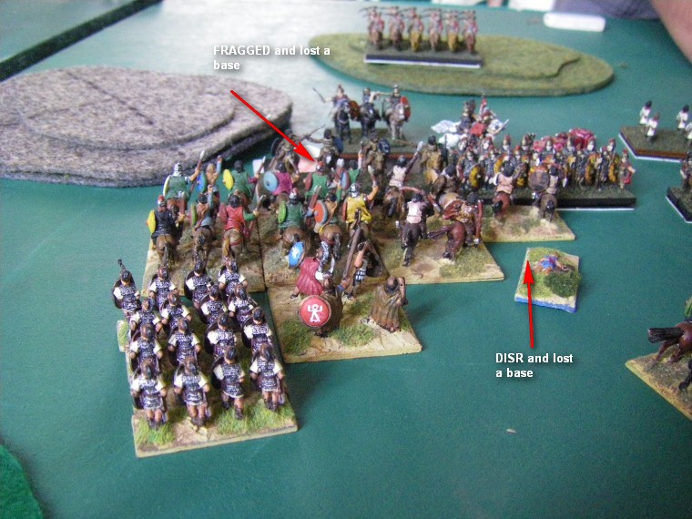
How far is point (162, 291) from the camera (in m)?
0.223
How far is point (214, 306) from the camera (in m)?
0.214
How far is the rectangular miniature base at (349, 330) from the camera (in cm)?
24.0
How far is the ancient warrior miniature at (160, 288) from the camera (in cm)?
22.7
